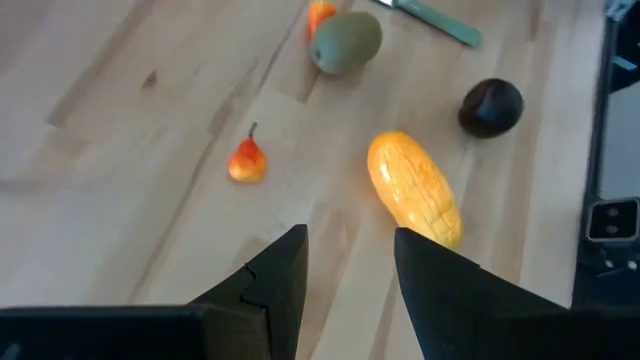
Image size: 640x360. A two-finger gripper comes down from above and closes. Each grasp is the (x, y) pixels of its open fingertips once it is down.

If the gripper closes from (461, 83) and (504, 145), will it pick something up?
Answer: Yes

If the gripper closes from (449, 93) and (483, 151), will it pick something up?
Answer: No

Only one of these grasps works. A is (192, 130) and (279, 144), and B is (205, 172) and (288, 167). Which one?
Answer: B

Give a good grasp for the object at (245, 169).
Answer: [[217, 161], [279, 165]]

